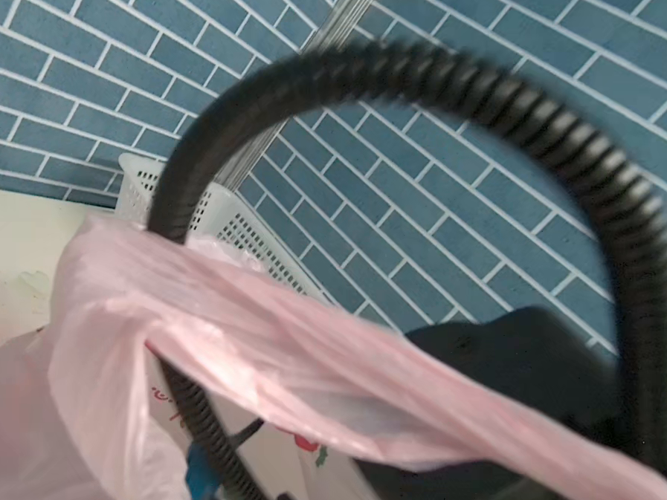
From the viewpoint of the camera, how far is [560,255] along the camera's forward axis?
72.2 centimetres

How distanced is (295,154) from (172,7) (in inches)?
13.28

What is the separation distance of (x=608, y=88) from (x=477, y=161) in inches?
6.21

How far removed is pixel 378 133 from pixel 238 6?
0.931 ft

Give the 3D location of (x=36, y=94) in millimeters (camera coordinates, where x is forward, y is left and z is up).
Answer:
(513, 347, 171)

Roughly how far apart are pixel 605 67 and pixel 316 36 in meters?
0.383

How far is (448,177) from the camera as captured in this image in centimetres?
77.8

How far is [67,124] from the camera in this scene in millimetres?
572

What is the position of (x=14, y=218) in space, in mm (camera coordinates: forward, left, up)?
(509, 370, 33)

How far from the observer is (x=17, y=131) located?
52.4cm

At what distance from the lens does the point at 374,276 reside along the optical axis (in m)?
0.816

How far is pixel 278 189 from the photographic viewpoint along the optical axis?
878mm

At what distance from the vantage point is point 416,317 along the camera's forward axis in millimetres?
792

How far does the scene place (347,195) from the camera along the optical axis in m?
0.832

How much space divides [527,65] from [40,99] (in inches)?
24.73

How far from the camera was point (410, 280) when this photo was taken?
0.796m

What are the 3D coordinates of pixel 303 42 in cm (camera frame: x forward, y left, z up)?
(81.6, 5.4, 31.5)
